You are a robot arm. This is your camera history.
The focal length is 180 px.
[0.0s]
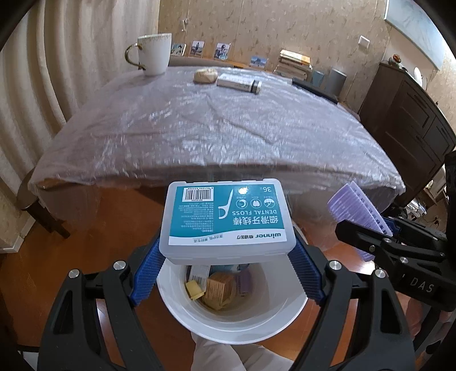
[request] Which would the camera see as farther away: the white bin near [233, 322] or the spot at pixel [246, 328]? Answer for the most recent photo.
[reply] The white bin near [233, 322].
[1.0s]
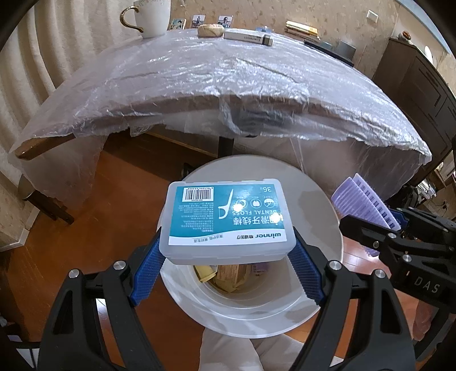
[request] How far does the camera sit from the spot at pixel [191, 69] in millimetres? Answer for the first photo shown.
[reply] About 410 mm.
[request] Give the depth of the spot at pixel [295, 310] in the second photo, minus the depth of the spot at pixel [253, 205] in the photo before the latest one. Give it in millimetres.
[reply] 78 mm.
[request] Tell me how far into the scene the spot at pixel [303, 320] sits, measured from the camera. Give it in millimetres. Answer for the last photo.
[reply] About 164 mm.
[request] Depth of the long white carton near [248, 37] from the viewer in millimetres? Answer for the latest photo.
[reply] About 241 mm.
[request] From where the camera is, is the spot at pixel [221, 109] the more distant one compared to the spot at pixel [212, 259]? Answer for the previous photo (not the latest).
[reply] Yes.
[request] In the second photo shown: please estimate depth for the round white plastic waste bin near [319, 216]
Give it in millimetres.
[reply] About 262 mm.
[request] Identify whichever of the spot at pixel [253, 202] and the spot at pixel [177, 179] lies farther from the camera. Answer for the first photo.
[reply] The spot at pixel [177, 179].
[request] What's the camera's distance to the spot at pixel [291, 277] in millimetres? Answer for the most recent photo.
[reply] About 312 mm.
